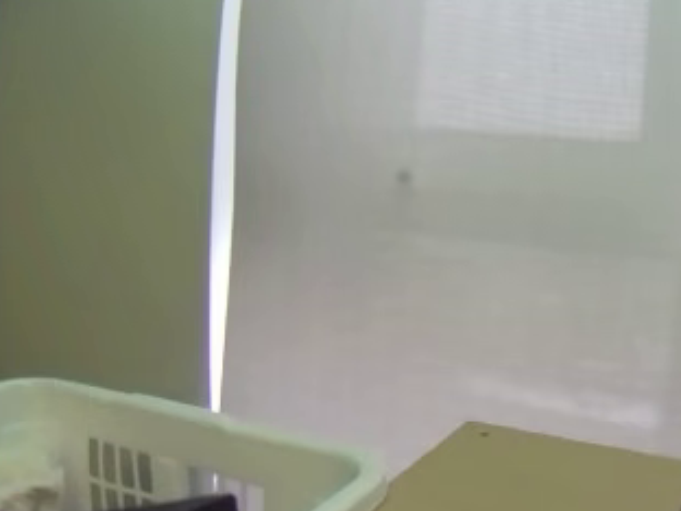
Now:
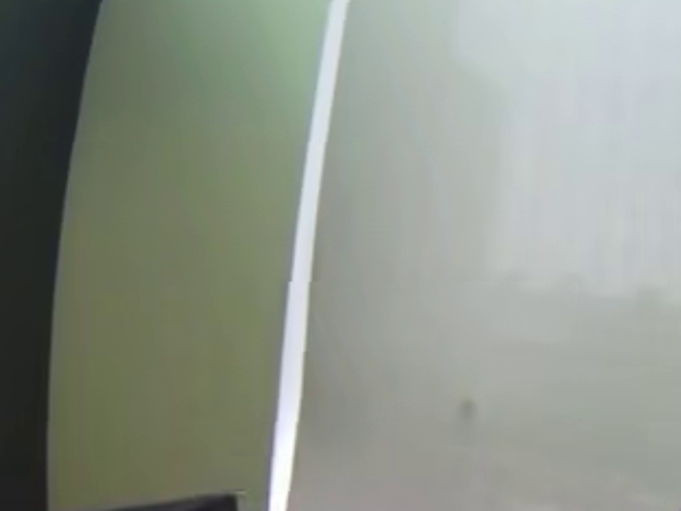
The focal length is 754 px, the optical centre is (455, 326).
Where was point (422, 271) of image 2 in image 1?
[352, 42]
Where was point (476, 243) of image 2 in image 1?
[406, 7]
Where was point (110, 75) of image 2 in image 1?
out of view
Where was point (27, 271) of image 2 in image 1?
out of view
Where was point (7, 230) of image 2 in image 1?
out of view
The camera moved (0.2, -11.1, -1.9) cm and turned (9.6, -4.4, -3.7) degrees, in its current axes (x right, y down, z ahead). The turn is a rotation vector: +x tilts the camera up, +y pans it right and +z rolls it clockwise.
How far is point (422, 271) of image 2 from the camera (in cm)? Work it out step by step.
Same point in image 1: (352, 42)
Lens distortion: too large to triangulate
Depth by eye ≈ 79.1 cm
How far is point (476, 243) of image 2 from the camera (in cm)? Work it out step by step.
Same point in image 1: (406, 7)
Lens distortion: too large to triangulate
Depth by eye ≈ 76.2 cm
